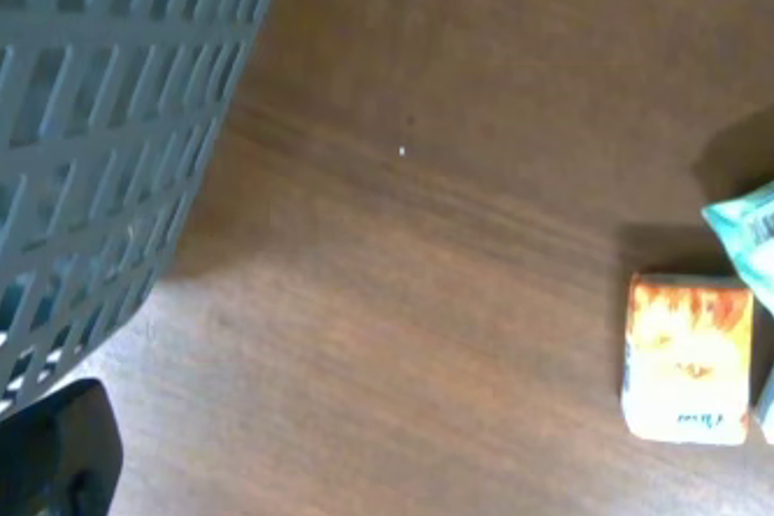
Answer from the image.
Could you tell me the width of the orange box located at (686, 377), in metres? Reply in plain English.
Answer: Around 0.055 m across.
Whats the length of the orange box located at (686, 377)
[metres] Reply in plain English.
Answer: My estimate is 0.078 m.
the depth at the orange box located at (686, 377), in metres? Reply in plain English.
Answer: 0.347 m.
